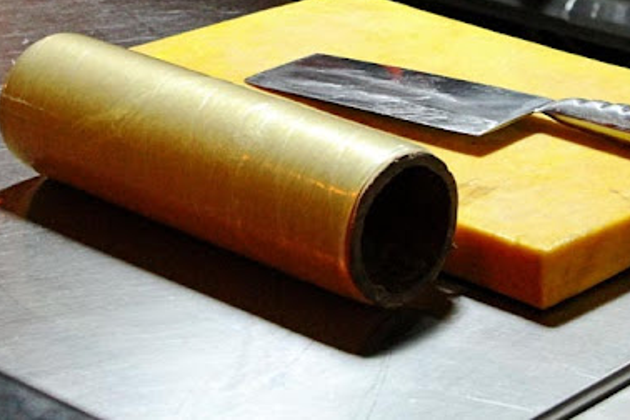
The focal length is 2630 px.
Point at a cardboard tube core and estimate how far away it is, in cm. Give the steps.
Location: (402, 235)
Opposite edges: (377, 302), (427, 167)
Span in pixels = sqrt((427 - 377)^2 + (302 - 167)^2) = 144 px
Real span: about 8.2 cm
Depth = focal length * real span / span in pixels = 2630 * 8.2 / 144 = 149.8 cm
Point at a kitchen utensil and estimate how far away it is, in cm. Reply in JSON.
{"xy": [467, 104], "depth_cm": 164.3}
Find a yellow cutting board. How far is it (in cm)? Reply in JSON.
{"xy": [537, 160], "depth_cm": 159.3}
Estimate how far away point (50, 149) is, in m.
1.588
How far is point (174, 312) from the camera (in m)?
1.466
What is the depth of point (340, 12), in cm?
186.5
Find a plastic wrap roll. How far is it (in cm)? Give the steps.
Location: (232, 167)
Opposite edges: (5, 84), (449, 247)
Span in pixels = sqrt((449 - 5)^2 + (247 - 84)^2) = 473 px
Real span: about 27.1 cm
Depth = focal length * real span / span in pixels = 2630 * 27.1 / 473 = 150.7 cm
